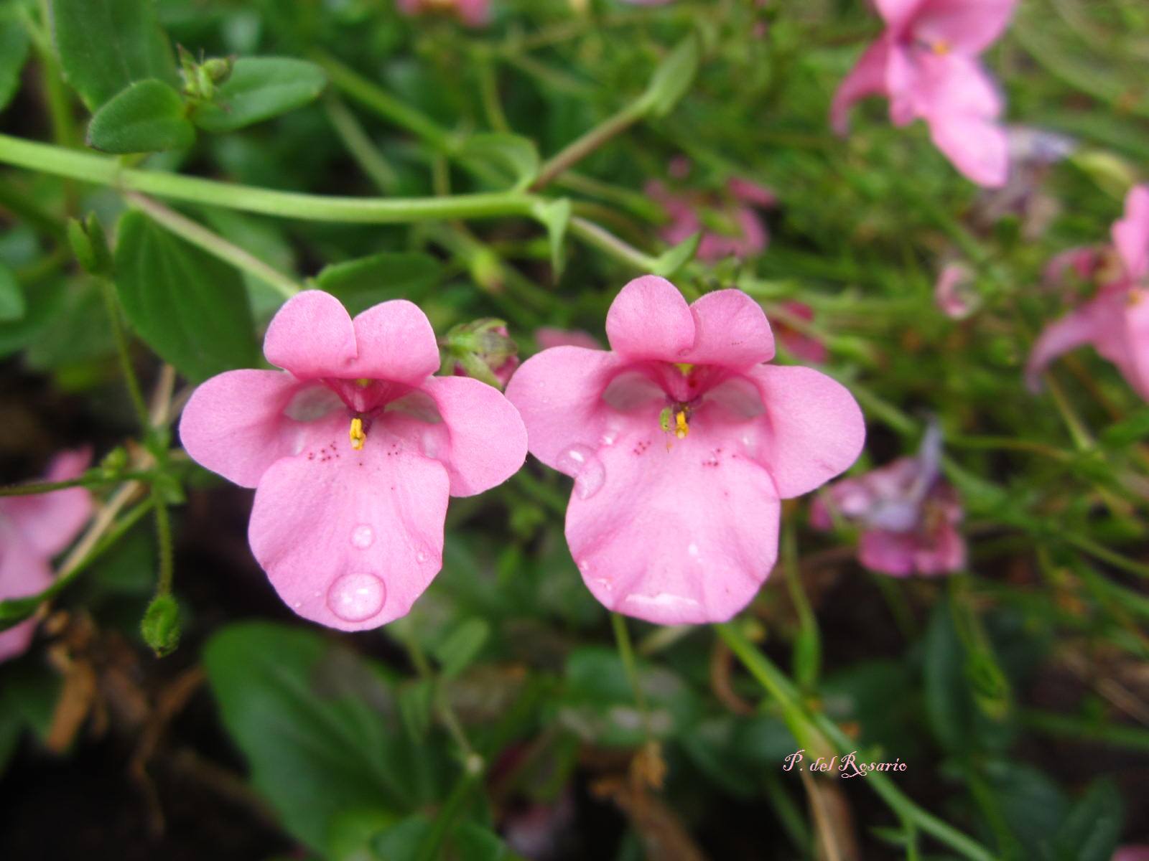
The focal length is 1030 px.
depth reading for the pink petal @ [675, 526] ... 2.4 in
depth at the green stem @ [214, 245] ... 2.6 in
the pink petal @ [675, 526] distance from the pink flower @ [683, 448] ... 0.2 in
